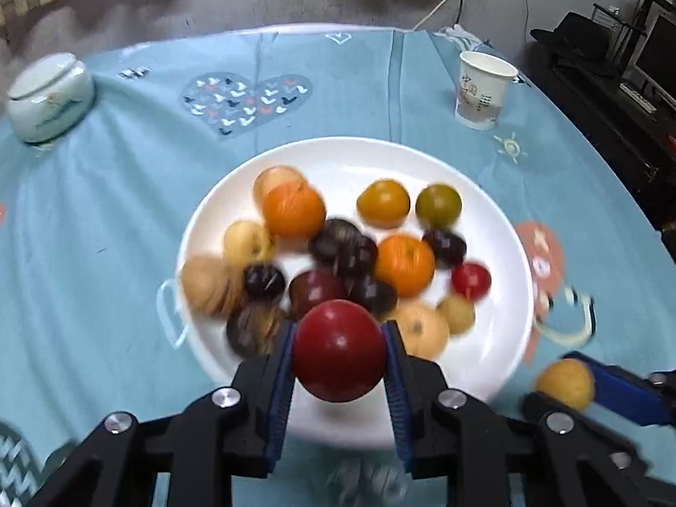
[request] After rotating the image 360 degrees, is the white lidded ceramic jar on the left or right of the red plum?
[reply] Left
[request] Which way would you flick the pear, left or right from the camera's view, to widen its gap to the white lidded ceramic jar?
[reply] Right
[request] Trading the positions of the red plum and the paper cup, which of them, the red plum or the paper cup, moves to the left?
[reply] The paper cup
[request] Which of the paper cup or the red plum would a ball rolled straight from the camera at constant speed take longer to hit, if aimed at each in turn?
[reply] The paper cup
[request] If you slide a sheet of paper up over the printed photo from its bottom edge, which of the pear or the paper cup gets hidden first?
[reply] The pear
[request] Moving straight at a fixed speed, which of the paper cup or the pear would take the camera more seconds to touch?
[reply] The paper cup
